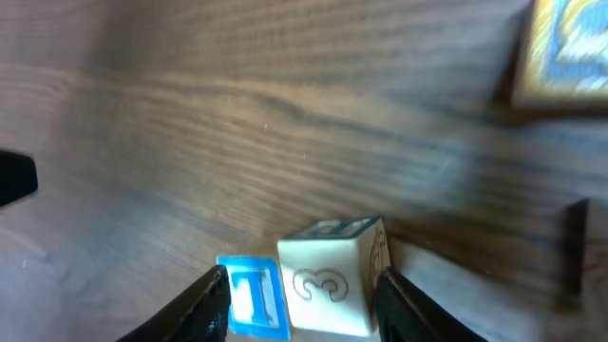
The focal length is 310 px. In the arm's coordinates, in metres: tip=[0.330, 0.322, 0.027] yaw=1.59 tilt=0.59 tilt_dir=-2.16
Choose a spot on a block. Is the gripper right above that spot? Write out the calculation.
Block: at (334, 257)
Where the gripper would land: (307, 277)
Offset right in the image ~ 0.009 m
Offset up in the image ~ 0.008 m
Image right, in the arm's axes = (cos(yaw), sin(yaw)) = (cos(1.59), sin(1.59)) = (-0.019, 1.000)
Image up, in the arm's axes = (-sin(yaw), cos(yaw)) = (-1.000, -0.019)
Move = offset right * image right + offset up * image up = 0.009 * (-0.019, 1.000) + 0.008 * (-1.000, -0.019) = (-0.008, 0.009) m
Target = tip + move = (0.330, 0.322) + (-0.008, 0.009) = (0.322, 0.331) m
Length of the move = sqrt((-0.008)**2 + 0.009**2) = 0.012 m
Lined up (within 0.02 m)? 0.012 < 0.02, so yes
